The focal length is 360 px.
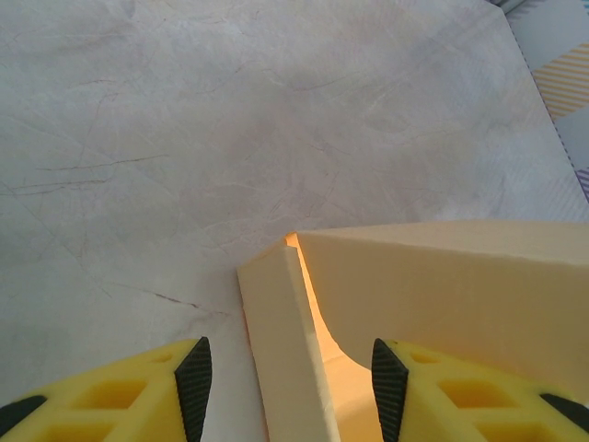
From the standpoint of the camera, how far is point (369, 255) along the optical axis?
10.4cm

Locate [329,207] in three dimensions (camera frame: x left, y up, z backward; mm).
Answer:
(-23, 8, -206)

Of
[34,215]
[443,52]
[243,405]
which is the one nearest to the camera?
[34,215]

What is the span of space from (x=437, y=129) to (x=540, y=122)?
0.28 metres

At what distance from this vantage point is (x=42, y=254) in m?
0.12

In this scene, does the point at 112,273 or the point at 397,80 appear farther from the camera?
the point at 397,80

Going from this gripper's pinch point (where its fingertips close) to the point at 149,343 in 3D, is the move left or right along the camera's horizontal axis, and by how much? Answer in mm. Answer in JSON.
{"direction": "left", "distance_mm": 52}

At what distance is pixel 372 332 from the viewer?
10.5 centimetres

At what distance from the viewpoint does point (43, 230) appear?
0.12 metres

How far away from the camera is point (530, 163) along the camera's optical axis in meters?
0.41

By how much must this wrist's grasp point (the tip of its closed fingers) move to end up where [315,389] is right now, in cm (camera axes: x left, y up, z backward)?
(-0.8, -1.9, -2.3)

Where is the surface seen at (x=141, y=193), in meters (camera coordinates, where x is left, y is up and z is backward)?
(0.060, 0.012, -0.146)

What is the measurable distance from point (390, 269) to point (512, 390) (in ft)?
0.13

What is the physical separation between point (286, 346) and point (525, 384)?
0.257 ft

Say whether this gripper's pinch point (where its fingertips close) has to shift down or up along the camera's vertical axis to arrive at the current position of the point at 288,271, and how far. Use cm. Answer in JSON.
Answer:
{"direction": "up", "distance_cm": 1.8}

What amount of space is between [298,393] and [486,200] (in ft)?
0.90

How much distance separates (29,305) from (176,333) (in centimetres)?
4.9

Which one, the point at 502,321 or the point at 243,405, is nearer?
the point at 502,321

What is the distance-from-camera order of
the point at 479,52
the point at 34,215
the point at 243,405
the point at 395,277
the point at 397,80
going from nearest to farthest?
the point at 395,277 < the point at 34,215 < the point at 243,405 < the point at 397,80 < the point at 479,52

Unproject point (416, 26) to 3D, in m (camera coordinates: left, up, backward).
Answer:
(-0.123, 0.189, -0.346)

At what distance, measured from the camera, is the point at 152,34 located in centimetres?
17.2

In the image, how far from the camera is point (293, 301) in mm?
123

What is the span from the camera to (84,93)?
0.14m

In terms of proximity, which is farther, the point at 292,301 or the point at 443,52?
the point at 443,52

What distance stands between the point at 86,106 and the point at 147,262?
68mm

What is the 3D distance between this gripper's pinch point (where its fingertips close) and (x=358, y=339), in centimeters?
2.6

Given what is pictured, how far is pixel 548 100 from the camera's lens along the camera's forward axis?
577mm
